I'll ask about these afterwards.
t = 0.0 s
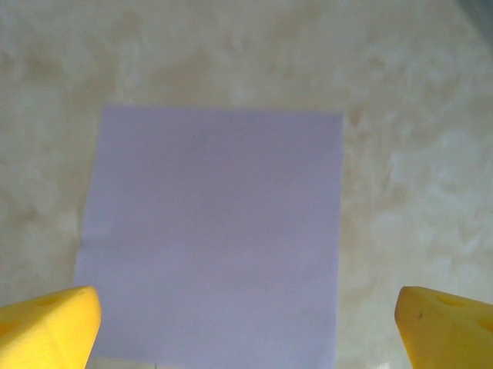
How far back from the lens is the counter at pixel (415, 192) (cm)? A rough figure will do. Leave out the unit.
22
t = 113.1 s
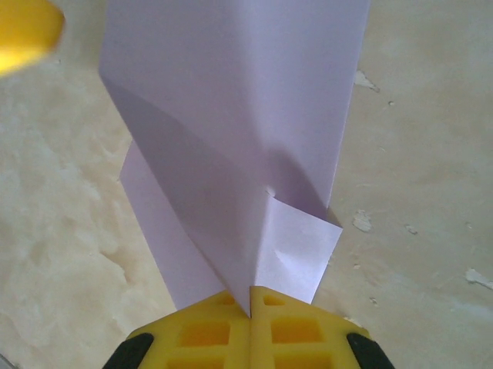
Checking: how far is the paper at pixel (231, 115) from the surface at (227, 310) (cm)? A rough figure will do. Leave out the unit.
9
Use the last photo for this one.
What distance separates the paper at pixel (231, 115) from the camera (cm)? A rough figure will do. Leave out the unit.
13
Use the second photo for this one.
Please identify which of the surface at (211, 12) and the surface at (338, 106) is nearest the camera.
surface at (338, 106)
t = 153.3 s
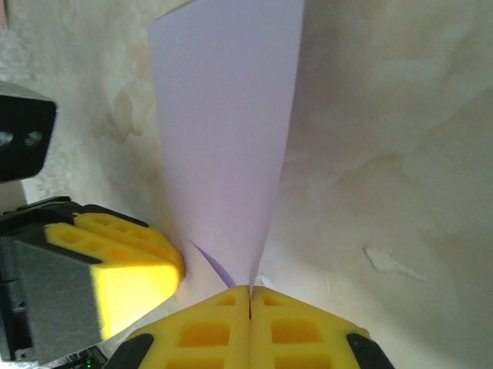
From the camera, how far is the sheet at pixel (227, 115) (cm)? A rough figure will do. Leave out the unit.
12
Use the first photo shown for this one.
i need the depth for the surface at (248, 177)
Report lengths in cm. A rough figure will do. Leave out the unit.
23
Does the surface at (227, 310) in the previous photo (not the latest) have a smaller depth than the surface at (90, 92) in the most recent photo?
Yes.
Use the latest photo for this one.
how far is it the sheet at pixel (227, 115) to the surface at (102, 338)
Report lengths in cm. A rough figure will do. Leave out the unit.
11
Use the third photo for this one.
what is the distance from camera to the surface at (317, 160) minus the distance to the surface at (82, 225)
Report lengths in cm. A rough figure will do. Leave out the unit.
-6
